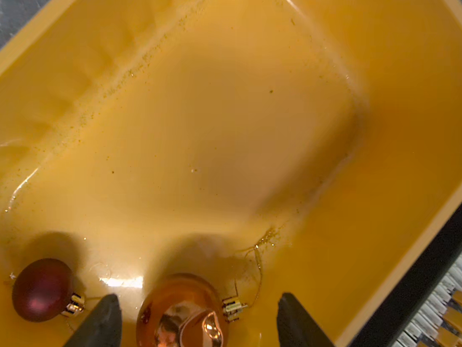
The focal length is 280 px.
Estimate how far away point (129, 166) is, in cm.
16.7
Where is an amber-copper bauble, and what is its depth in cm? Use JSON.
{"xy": [181, 333], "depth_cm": 13.1}
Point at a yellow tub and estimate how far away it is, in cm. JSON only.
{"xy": [251, 76], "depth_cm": 17.5}
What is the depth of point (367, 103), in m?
0.181
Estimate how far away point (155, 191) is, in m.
0.169
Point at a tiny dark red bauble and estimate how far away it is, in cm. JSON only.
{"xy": [44, 283], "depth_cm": 14.0}
